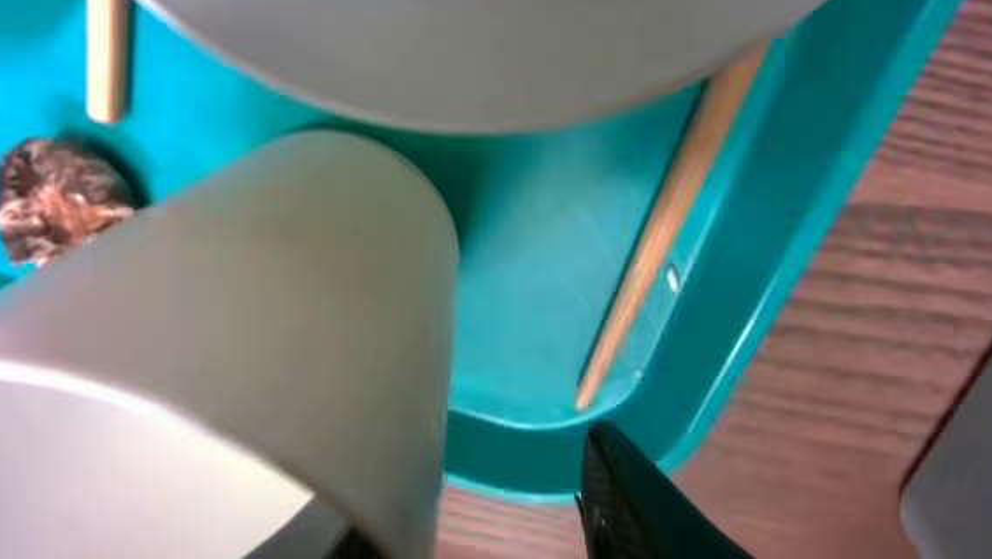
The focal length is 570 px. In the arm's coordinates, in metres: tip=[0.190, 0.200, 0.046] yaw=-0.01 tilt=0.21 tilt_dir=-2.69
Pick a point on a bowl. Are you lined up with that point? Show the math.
Bowl: at (467, 14)
Spot straight below the gripper: (541, 273)
Offset right in the picture ~ -0.012 m
Offset up in the picture ~ 0.063 m
Picture right, in the arm's axes = (cos(yaw), sin(yaw)) = (cos(-0.01), sin(-0.01)) = (1.000, -0.010)
Picture up, in the arm's axes = (-sin(yaw), cos(yaw)) = (0.010, 1.000)
Move = offset right * picture right + offset up * picture up = -0.012 * (1.000, -0.010) + 0.063 * (0.010, 1.000) = (-0.011, 0.063) m
New position = tip + move = (0.190, 0.200) + (-0.011, 0.063) = (0.179, 0.263) m
Length of the move = sqrt((-0.011)**2 + 0.063**2) = 0.064 m
Lined up (within 0.02 m)? 0.064 >= 0.02, so no
